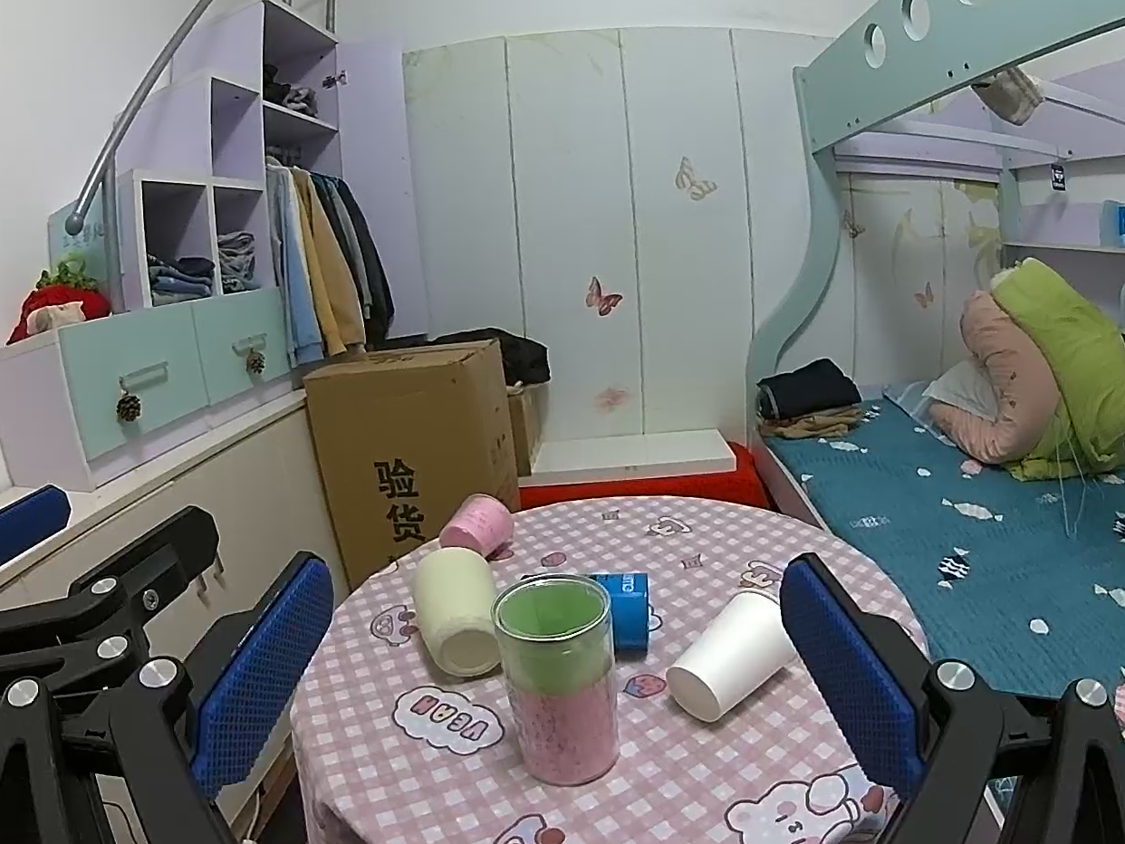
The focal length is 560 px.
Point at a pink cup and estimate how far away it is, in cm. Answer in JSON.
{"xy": [479, 525], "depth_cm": 61.0}
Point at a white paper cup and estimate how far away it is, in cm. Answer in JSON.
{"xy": [741, 648], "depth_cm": 34.7}
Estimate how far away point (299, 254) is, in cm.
136.9
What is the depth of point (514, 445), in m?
1.68
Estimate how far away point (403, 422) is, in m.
1.28
